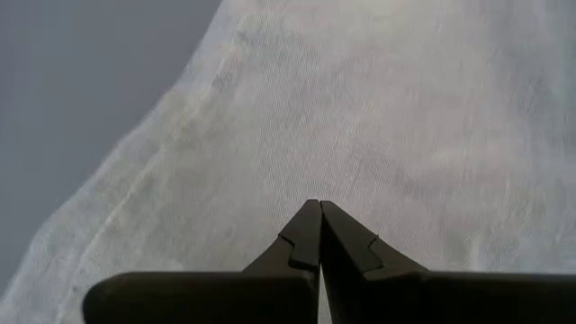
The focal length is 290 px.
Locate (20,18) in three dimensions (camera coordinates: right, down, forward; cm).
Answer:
(-18.7, -10.1, 20.2)

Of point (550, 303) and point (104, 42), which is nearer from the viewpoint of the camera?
point (550, 303)

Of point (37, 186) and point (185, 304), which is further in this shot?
point (37, 186)

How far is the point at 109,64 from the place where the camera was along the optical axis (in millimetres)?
186

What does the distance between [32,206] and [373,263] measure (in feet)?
0.636

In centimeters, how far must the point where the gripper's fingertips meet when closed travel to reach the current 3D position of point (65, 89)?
18.3

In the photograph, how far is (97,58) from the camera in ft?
0.618

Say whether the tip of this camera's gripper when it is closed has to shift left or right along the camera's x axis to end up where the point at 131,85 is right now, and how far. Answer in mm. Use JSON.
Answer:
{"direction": "left", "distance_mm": 108}

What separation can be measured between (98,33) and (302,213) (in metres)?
0.197

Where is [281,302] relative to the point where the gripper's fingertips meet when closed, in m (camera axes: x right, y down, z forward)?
(-0.011, -0.002, -0.074)

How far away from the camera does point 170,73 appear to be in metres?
0.179

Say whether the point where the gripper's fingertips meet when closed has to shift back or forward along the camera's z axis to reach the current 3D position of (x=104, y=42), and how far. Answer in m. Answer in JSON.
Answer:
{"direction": "forward", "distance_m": 0.082}

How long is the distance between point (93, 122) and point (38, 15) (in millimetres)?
100

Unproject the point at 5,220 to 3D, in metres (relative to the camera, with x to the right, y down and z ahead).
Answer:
(-0.160, 0.032, 0.164)

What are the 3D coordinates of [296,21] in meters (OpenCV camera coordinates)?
(0.005, -0.087, 0.177)

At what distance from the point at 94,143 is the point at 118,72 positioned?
0.048 m

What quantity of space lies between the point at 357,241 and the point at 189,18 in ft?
0.606

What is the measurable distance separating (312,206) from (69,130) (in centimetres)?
16.6

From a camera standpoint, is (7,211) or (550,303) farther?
(7,211)

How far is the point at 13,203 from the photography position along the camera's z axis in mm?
166

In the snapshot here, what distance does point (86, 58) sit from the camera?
189mm

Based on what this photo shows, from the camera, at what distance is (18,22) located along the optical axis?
0.661 ft

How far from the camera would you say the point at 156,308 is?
0.035 meters

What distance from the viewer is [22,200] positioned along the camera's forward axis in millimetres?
166

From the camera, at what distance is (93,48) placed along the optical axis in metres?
0.191
